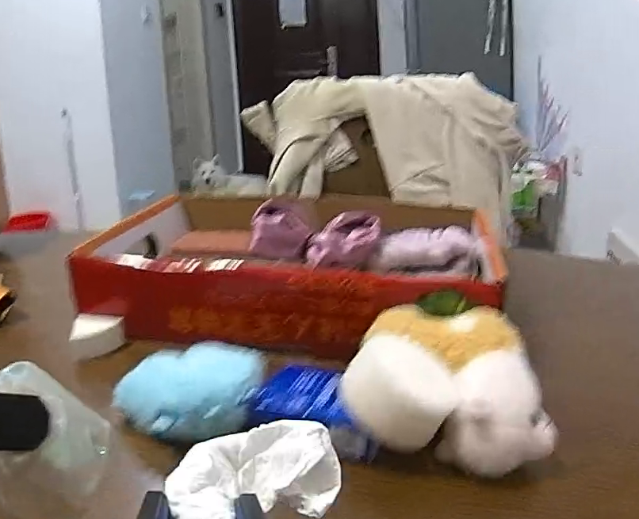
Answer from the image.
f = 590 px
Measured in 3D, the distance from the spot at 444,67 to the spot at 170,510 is 314 centimeters.
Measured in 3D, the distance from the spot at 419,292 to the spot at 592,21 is 162 centimeters.
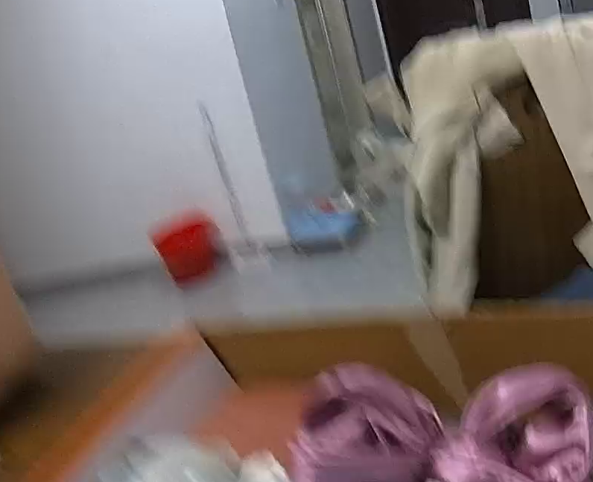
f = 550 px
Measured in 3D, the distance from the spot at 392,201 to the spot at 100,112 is 178 centimeters.
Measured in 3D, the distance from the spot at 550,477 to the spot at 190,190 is 287 centimeters.
